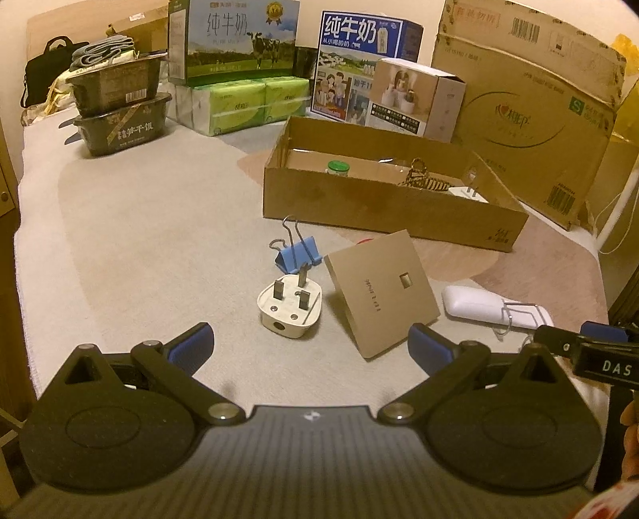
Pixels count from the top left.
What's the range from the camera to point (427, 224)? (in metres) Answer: 0.327 m.
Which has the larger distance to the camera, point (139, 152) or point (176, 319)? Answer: Point (139, 152).
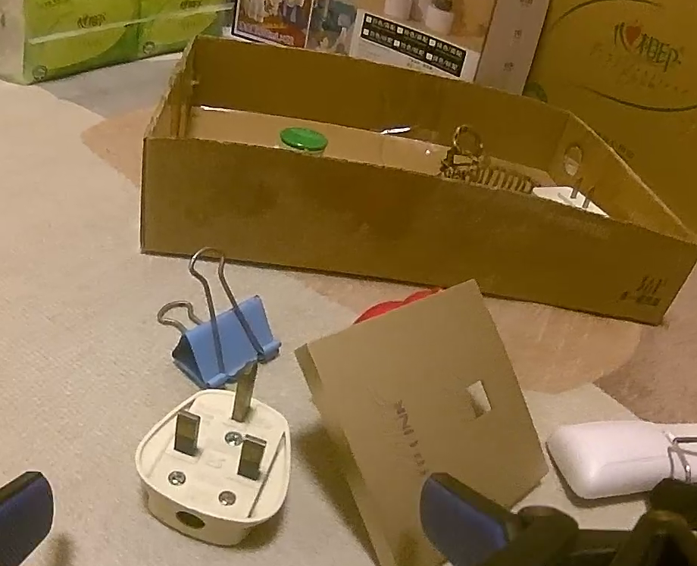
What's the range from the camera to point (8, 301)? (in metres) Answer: 0.221 m.
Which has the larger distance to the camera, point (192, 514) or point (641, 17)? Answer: Point (641, 17).
